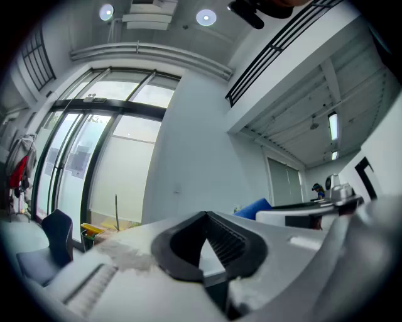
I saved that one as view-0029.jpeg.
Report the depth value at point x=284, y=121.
148 centimetres.
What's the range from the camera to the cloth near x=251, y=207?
15 centimetres.
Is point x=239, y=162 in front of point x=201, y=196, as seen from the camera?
Nope.
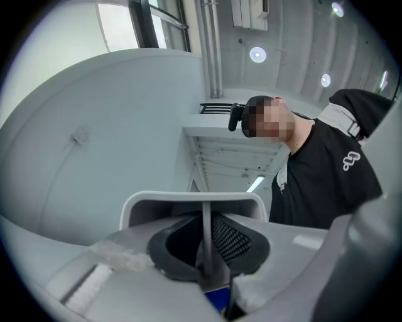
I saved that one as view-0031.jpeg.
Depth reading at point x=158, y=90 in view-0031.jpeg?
80 centimetres.
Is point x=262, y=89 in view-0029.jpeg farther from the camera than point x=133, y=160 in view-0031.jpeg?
Yep.
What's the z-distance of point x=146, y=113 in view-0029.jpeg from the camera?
146 centimetres.
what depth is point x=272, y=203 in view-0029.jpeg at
159 centimetres.
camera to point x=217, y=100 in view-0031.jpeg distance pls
258 centimetres.
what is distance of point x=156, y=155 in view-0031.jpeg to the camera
95 centimetres.
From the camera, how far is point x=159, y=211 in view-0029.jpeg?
92 centimetres.
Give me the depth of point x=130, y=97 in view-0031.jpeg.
54 centimetres.
